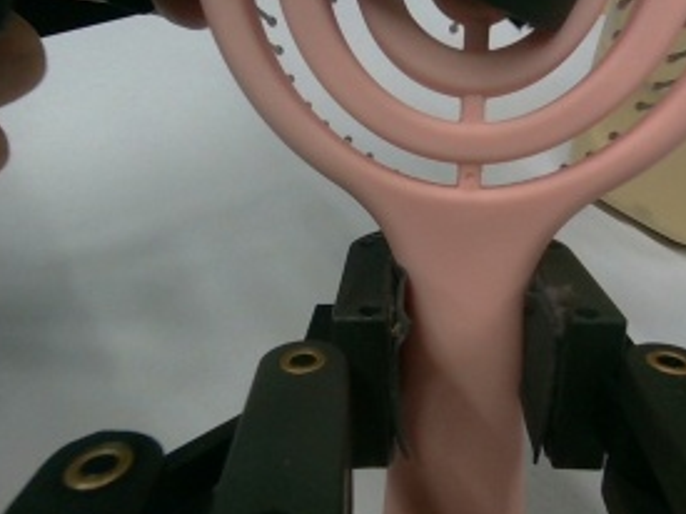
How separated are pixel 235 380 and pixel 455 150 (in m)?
0.15

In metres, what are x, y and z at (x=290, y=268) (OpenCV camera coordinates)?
(-0.021, 0.005, 0.234)

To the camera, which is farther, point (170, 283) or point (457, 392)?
point (170, 283)

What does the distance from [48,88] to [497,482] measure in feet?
1.19

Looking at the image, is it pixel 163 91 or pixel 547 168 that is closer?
pixel 547 168

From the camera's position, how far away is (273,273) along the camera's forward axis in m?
0.23

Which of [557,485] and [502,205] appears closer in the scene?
[502,205]

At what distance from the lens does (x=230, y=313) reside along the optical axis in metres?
0.22

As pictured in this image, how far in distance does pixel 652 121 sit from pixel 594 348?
0.096 ft

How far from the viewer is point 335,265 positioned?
0.765 feet

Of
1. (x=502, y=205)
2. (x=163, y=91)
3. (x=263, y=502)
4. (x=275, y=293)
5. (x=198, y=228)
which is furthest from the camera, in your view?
(x=163, y=91)

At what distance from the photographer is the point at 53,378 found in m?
0.21

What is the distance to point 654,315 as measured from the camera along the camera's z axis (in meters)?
0.20

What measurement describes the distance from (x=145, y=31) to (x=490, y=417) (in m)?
0.40

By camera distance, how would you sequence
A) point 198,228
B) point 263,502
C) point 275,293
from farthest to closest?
point 198,228, point 275,293, point 263,502

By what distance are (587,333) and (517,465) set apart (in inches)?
1.34

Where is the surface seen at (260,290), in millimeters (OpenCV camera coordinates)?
(-33, 14, 227)

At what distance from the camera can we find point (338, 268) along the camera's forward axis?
0.760ft

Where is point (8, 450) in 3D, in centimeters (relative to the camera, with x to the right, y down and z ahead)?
(-10.8, 6.3, 18.9)

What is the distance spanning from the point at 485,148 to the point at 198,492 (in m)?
0.05

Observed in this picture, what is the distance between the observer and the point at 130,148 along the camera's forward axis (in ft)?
0.99

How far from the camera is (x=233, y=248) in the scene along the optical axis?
24.5 cm

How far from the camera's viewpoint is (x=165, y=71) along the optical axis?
1.173ft
